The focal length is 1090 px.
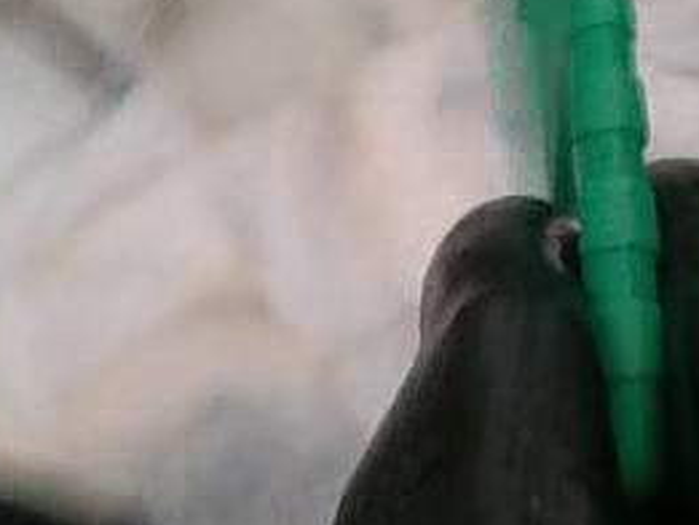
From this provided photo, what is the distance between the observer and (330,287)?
0.884 metres

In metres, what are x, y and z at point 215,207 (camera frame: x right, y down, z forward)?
(-0.115, -0.049, 0.953)

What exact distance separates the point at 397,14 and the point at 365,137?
0.157 m

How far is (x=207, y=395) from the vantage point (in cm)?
85.4

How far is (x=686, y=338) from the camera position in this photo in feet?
0.216

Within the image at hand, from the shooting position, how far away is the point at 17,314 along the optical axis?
0.934m

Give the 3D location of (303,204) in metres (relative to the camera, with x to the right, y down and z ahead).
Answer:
(-0.037, -0.050, 0.935)

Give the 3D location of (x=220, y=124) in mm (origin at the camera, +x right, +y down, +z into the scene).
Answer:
(-116, -128, 1008)

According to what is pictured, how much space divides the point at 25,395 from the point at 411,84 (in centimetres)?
42.9

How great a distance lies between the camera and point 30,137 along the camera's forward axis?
3.430ft

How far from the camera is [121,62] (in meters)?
1.080

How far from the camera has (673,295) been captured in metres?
0.070

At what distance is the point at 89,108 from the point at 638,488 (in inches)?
40.78

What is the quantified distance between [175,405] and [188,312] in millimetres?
84

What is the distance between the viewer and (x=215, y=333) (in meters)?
0.883

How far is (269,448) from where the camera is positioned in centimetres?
82.1

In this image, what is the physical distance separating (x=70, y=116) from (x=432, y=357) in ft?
3.377
